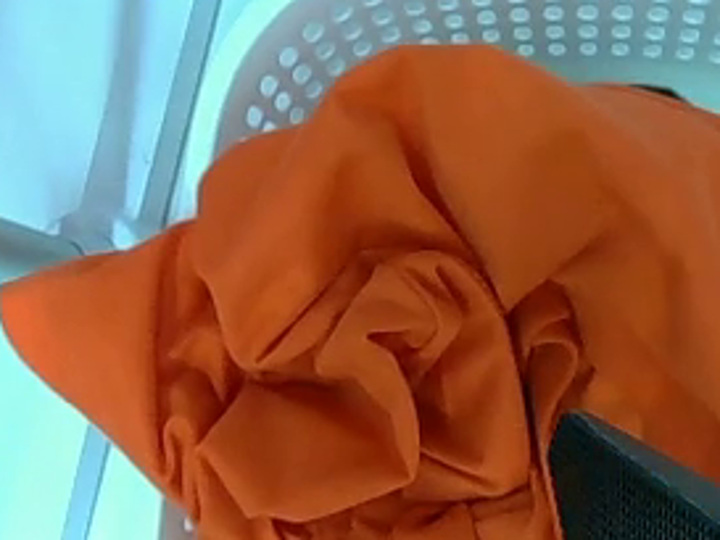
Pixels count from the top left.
What depth would a depth sensor at the camera report for the spot at (183, 48)?
=> roughly 42.6 cm
Find the orange t-shirt. Give the pixel, then the depth in centimetres.
=> (462, 430), 30.0 cm
